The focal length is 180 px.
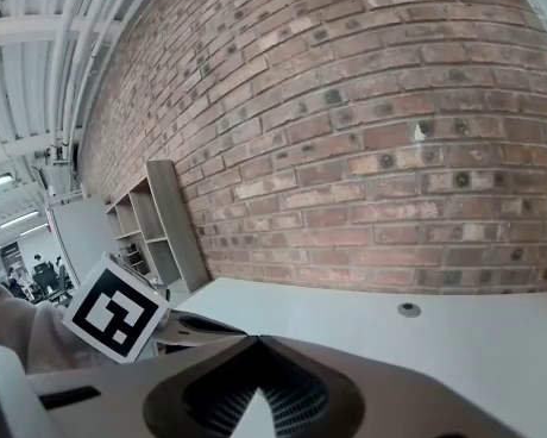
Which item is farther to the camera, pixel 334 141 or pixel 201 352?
pixel 334 141

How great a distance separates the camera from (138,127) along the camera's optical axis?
32.76 inches

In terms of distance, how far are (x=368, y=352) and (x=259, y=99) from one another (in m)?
0.68

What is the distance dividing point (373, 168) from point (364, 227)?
0.482 feet

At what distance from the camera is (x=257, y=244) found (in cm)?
62.9

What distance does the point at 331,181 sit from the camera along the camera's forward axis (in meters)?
0.46

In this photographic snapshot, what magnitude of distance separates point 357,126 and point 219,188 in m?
0.48

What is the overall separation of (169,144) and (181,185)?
0.20 m

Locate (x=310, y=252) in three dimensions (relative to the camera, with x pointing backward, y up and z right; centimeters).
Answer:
(-53.4, -10.0, 11.4)

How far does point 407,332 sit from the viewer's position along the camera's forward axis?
0.973ft

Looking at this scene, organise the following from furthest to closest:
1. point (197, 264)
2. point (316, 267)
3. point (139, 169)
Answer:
point (139, 169)
point (197, 264)
point (316, 267)

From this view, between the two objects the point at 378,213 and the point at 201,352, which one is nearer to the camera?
the point at 201,352

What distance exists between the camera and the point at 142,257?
1123 millimetres

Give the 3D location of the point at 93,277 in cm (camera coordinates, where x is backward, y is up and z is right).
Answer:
(-8.9, -3.7, -13.0)

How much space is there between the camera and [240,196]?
0.61 meters

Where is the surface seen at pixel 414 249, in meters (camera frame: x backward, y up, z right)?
(-0.390, -0.063, 0.353)

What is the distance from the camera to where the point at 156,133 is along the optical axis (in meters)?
0.76

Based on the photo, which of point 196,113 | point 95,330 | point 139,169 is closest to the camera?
point 95,330

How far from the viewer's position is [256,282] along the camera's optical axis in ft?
2.19

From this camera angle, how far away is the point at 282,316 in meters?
0.45

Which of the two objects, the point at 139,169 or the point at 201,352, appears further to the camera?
the point at 139,169

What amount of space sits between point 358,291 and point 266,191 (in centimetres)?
40.7

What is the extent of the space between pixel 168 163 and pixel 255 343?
2.756 feet
